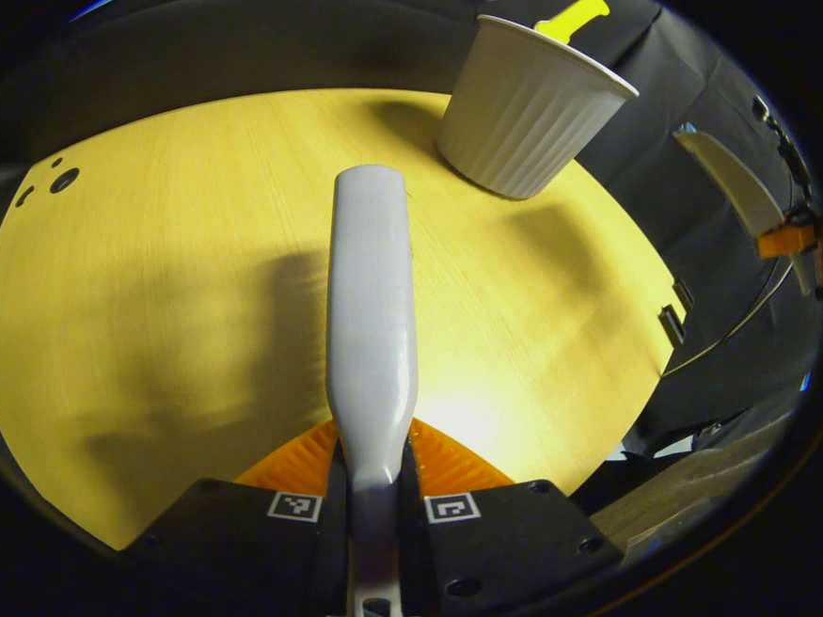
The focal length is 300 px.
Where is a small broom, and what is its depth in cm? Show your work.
Pixel: (371, 297)
Edges: (327, 391), (417, 391)
Size in pixels = 417 - 327 = 90 px
Physical size ≈ 3.1 cm
Distance from the camera = focal length * physical size / size in pixels = 300 * 3.1 / 90 = 10.3 cm
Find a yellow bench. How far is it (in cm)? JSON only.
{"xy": [151, 268], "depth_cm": 18.2}
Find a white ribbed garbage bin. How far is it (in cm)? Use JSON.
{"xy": [528, 118], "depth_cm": 20.6}
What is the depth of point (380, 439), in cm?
9.1
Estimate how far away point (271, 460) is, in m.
0.091
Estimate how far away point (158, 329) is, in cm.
16.4
